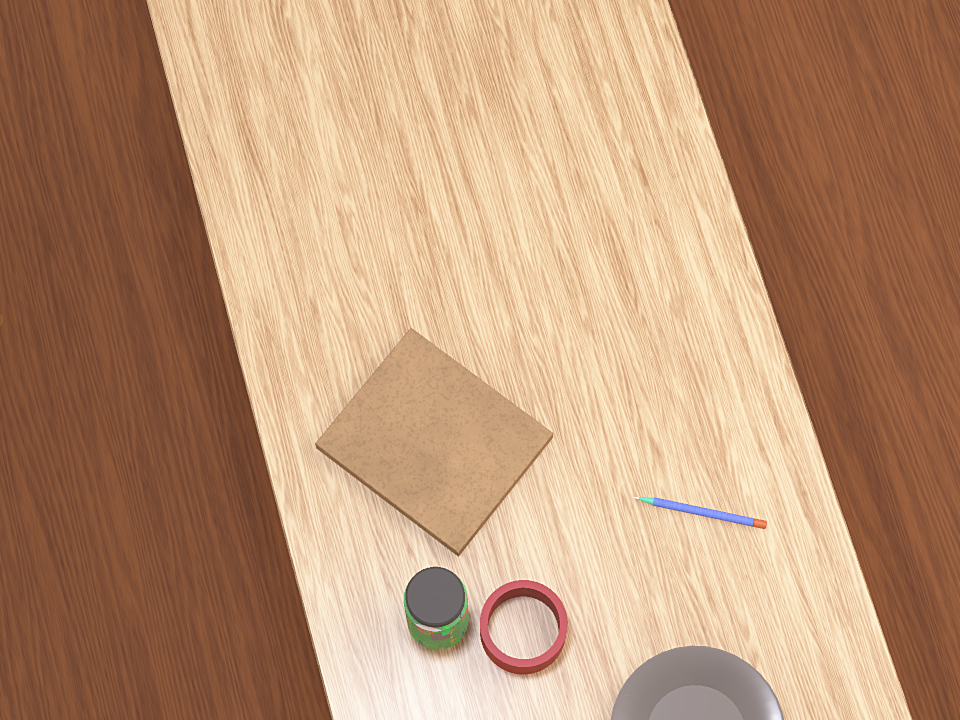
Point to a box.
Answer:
(434, 441)

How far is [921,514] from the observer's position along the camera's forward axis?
3.297 m

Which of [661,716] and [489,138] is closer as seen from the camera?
[661,716]

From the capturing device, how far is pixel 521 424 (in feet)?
7.746

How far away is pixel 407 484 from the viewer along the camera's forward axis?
234.1 centimetres

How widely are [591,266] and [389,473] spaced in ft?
1.096

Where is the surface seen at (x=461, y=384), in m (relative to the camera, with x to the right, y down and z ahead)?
(-0.020, 0.027, 2.375)

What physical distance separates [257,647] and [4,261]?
29.36 inches

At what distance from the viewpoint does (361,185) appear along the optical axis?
2469mm

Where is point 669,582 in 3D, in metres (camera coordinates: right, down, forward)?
(0.205, 0.240, 2.330)

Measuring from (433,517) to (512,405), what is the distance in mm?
152

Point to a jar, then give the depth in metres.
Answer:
(436, 608), 2.186 metres

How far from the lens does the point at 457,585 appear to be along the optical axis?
7.196ft

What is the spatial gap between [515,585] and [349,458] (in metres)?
0.233

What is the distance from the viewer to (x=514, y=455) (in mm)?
2351

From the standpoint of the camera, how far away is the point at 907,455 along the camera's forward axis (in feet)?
10.909

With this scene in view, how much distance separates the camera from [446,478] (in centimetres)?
234.3

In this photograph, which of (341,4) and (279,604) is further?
(279,604)

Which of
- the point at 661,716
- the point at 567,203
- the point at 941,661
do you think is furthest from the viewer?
the point at 941,661
